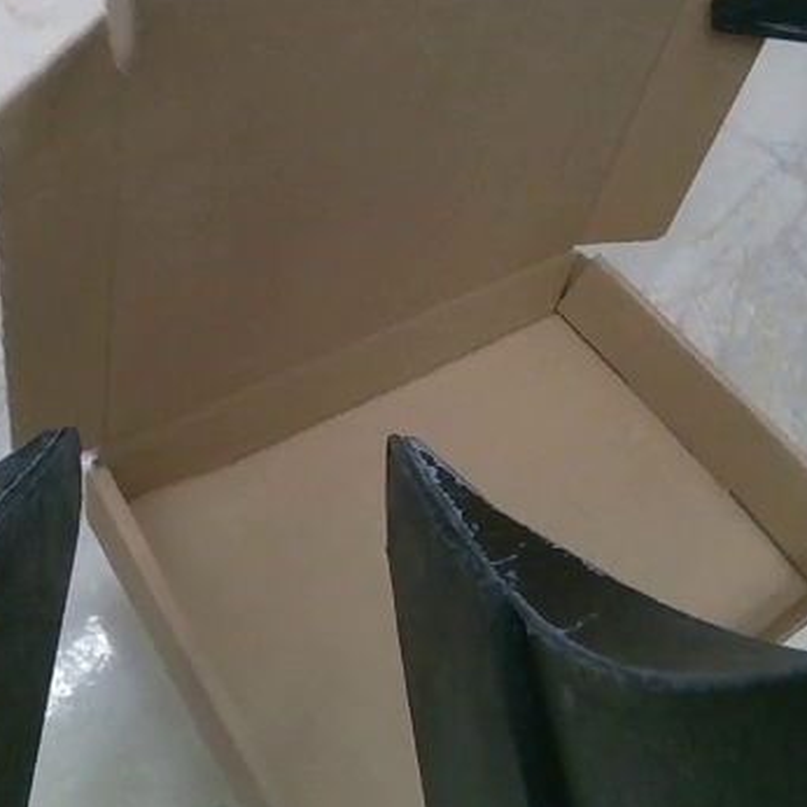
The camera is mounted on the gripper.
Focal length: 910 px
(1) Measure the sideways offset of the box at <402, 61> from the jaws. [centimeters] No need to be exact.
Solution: 4 right
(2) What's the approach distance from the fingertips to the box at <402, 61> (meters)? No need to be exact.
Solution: 0.10
